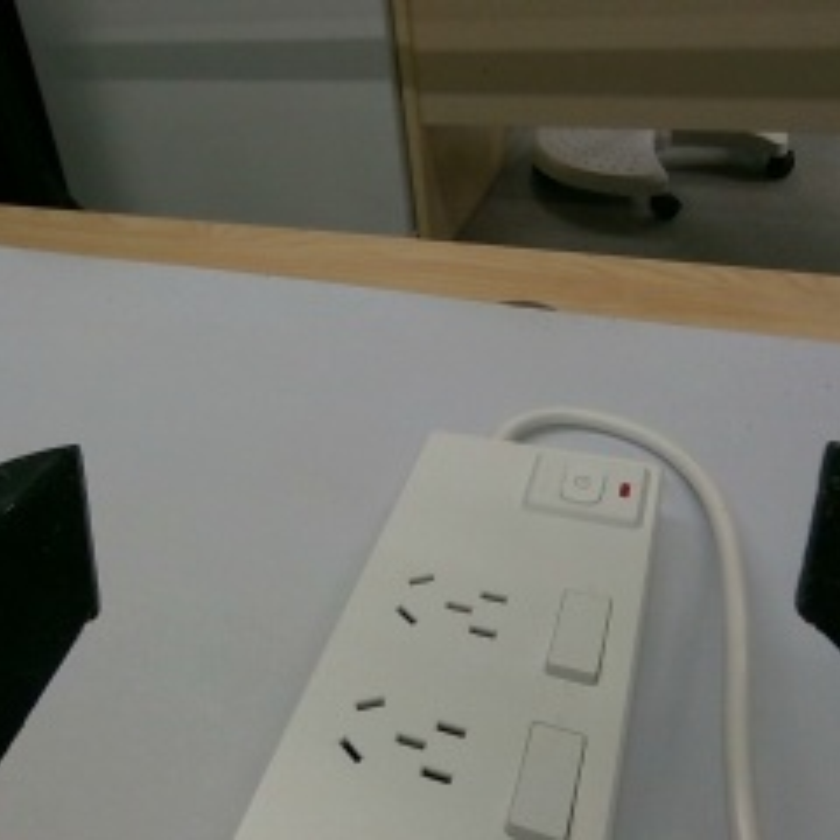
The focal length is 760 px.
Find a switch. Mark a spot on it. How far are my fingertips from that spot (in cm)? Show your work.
Where the fingertips would meet: pixel (436, 463), depth ≈ 11.2 cm
Switch: pixel (554, 778), depth ≈ 18.5 cm
Forward = object depth - fingertip depth = 18.5 - 11.2 = 7.3 cm
Right of the fingertips ≈ 3.5 cm
Down from the fingertips ≈ 8.1 cm
Total distance = √(forward² + right² + down²) = √(7.3² + 3.5² + 8.1²) = 11.5 cm
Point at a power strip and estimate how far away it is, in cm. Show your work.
Position in the image: (453, 743)
Opposite edges: (334, 635), (632, 677)
Apparent size = √((632 - 334)² + (677 - 635)²) = 301 px
Physical size ≈ 8.4 cm
Distance = focal length · physical size / apparent size = 760 · 8.4 / 301 = 21.2 cm
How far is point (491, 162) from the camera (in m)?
1.891
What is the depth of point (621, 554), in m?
0.235
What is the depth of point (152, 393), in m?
0.374
